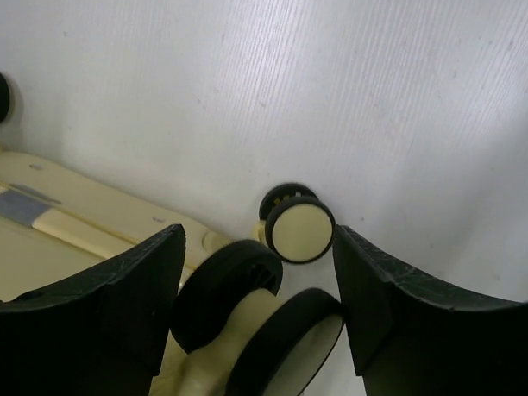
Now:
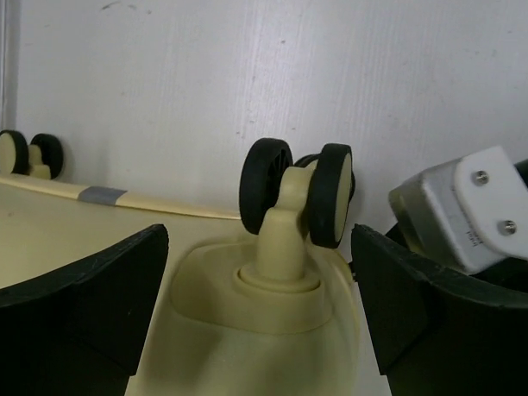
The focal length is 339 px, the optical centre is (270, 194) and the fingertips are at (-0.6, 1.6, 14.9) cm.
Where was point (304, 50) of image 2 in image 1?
[287, 9]
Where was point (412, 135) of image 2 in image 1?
[399, 131]
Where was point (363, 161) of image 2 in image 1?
[338, 153]
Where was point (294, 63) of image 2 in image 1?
[273, 24]
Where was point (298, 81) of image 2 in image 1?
[276, 47]
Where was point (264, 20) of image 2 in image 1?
out of view
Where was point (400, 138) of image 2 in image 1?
[384, 133]
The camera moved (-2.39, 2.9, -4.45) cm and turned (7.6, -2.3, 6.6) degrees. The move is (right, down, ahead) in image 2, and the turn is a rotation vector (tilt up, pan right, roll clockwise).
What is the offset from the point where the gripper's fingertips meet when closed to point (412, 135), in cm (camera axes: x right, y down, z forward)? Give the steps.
Match in image 1: (399, 131)
Lens distortion: small
Without the rotation = (399, 131) rotated by (-7.6, 2.3, -6.6) degrees = (407, 161)
Disparity in y = 161 − 135 = 26 px
Pixels from centre = 161 − 194 = -33 px
Depth = (focal length × move down − pixels from centre × move ahead) / disparity = (339 × 2.9 − (-33) × (-4.45)) / 26 = (983.1 − 146.85) / 26 = 836.25 / 26 = 32.2 cm
Right of the camera = (x − centre x) × depth / focal length = (412 − 270) × 32.2 / 339 = 13.5 cm
Down from the camera = (y − centre y) × depth / focal length = (135 − 194) × 32.2 / 339 = -5.6 cm
From the fingertips = (right, down, depth) − fingertips = (13.5, -5.6, 32.2) − (-0.6, 1.6, 14.9) = (14.1, -7.2, 17.3) cm
Between the fingers? no
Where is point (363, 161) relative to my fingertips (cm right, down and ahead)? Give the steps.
Match in image 1: (338, 153)
Lens distortion: small
Without the rotation = (338, 153) rotated by (-7.6, 2.3, -6.6) degrees = (349, 190)
Disparity in y = 190 − 161 = 29 px
Pixels from centre = 190 − 194 = -4 px
Depth = (focal length × move down − pixels from centre × move ahead) / disparity = (339 × 2.9 − (-4) × (-4.45)) / 29 = (983.1 − 17.8) / 29 = 965.3 / 29 = 33.3 cm
Right of the camera = (x − centre x) × depth / focal length = (363 − 270) × 33.3 / 339 = 9.1 cm
Down from the camera = (y − centre y) × depth / focal length = (161 − 194) × 33.3 / 339 = -3.2 cm
From the fingertips = (right, down, depth) − fingertips = (9.1, -3.2, 33.3) − (-0.6, 1.6, 14.9) = (9.7, -4.8, 18.4) cm
Between the fingers? no
